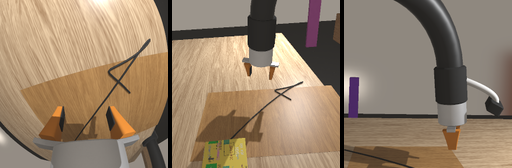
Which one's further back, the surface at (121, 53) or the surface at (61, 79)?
the surface at (61, 79)
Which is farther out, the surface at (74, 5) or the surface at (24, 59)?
the surface at (24, 59)
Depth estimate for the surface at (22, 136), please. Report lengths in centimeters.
30.7 cm
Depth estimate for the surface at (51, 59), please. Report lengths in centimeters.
14.6 cm
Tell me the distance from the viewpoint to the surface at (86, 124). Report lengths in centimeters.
21.1 cm
